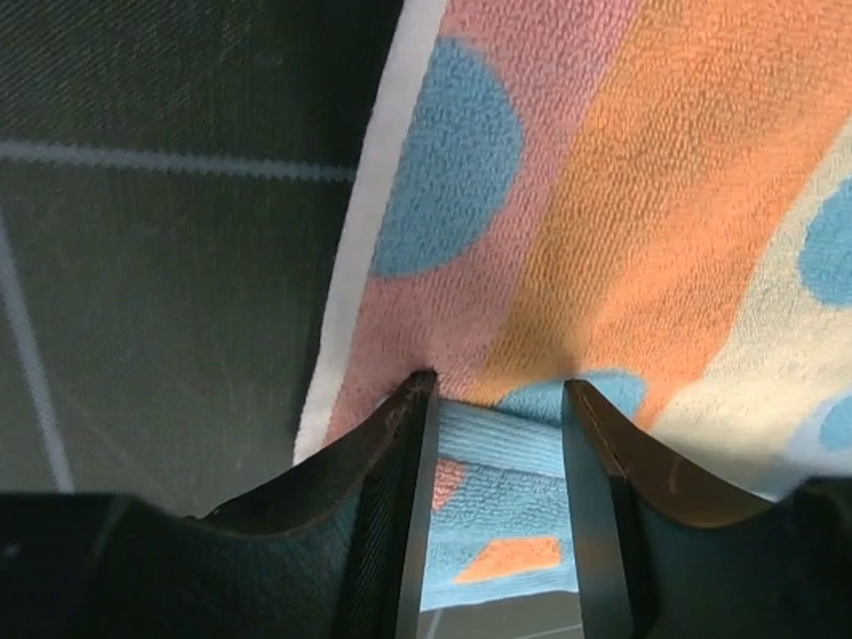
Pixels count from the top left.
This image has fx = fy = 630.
Is the towel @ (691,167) on the left or right of the gripper as seen in the photo? Use a full sentence.
Answer: Compared with the jaws, the towel is off to the right.
Along the gripper's pointing direction, how far is the fingertip plane from the towel? Use a full sentence.
Answer: Depth-wise, along the approach, the towel lies in front of the fingers by 2.3 cm.
